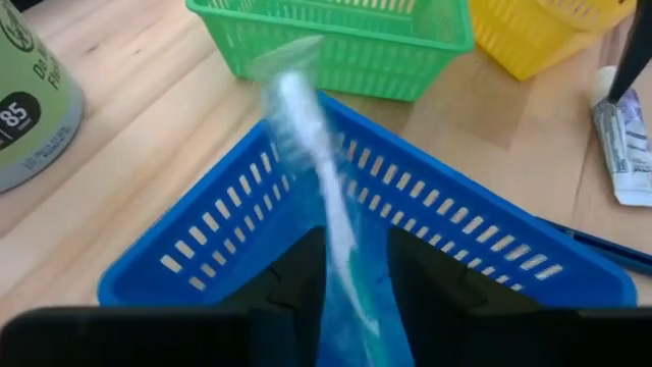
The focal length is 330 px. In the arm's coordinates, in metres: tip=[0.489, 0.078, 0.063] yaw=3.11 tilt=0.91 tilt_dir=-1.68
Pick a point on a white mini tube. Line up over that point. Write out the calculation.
White mini tube: pixel (618, 122)
Spot straight below the gripper: (336, 292)
Error right in the image ≈ 0.190 m
Error up in the image ≈ 0.110 m
Image right, in the arm's axes = (cos(yaw), sin(yaw)) = (cos(3.11), sin(3.11)) = (-1.000, 0.032)
Image up, in the arm's axes = (-sin(yaw), cos(yaw)) = (-0.032, -1.000)
Move = error right * image right + error up * image up = 0.190 * (-1.000, 0.032) + 0.110 * (-0.032, -1.000) = (-0.194, -0.104) m
New position = tip + move = (0.489, 0.078) + (-0.194, -0.104) = (0.295, -0.026) m
Distance to move = sqrt((-0.194)^2 + (-0.104)^2) = 0.220 m
Already lined up (within 0.02 m)? 0.220 >= 0.02, so no
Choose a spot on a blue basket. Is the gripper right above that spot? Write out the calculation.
Blue basket: pixel (231, 225)
Spot straight below the gripper: (336, 292)
Error right in the image ≈ -0.050 m
Error up in the image ≈ 0.021 m
Image right, in the arm's axes = (cos(yaw), sin(yaw)) = (cos(3.11), sin(3.11)) = (-1.000, 0.032)
Image up, in the arm's axes = (-sin(yaw), cos(yaw)) = (-0.032, -1.000)
Move = error right * image right + error up * image up = -0.050 * (-1.000, 0.032) + 0.021 * (-0.032, -1.000) = (0.049, -0.023) m
New position = tip + move = (0.489, 0.078) + (0.049, -0.023) = (0.538, 0.055) m
Distance to move = sqrt(0.049^2 + (-0.023)^2) = 0.054 m
Lined up (within 0.02 m)? 0.054 >= 0.02, so no
